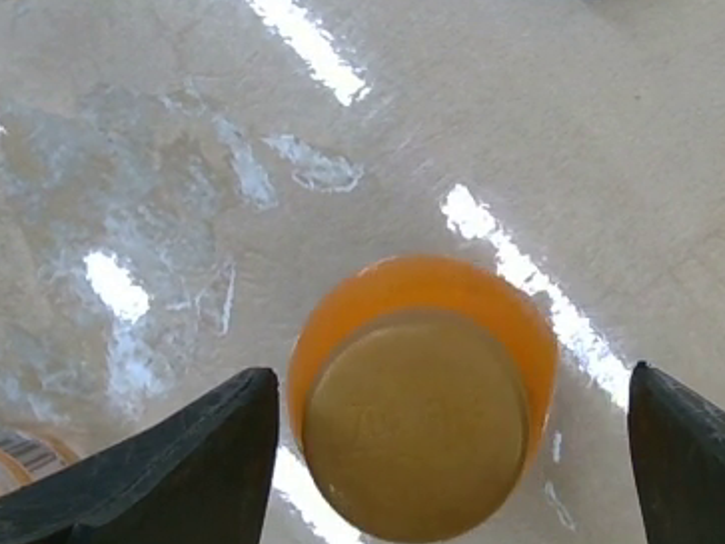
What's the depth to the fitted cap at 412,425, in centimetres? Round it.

13

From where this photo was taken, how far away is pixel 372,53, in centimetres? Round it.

25

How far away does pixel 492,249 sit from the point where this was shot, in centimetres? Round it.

25

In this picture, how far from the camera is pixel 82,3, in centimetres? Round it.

26

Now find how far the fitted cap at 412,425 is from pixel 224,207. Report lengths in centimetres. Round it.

14

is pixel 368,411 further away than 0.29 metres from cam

no

